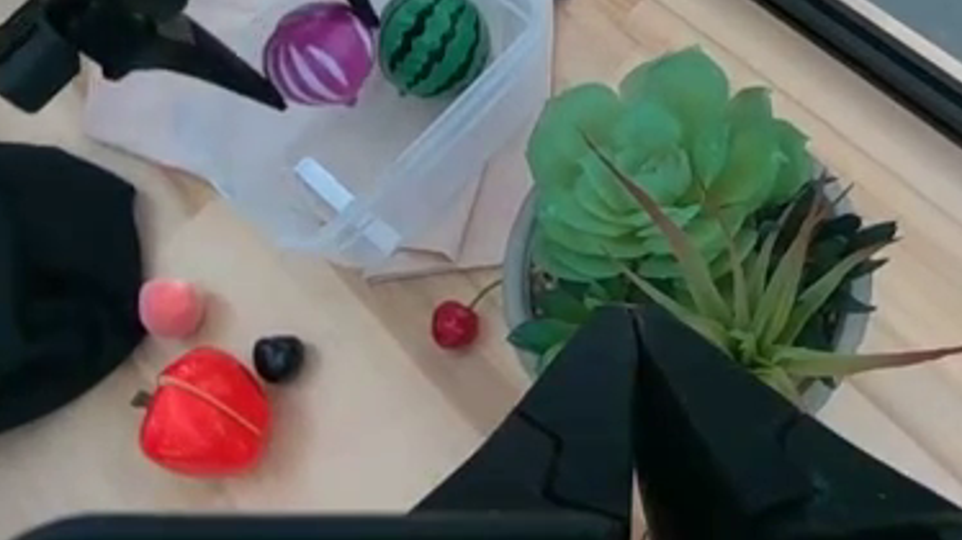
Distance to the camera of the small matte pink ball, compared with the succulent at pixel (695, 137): farther.
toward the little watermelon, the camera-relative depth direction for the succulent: farther
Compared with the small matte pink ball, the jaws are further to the right in the image.
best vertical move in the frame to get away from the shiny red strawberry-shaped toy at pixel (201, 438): up
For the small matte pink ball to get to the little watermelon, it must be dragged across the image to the right.
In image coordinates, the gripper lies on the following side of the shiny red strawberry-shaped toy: right.
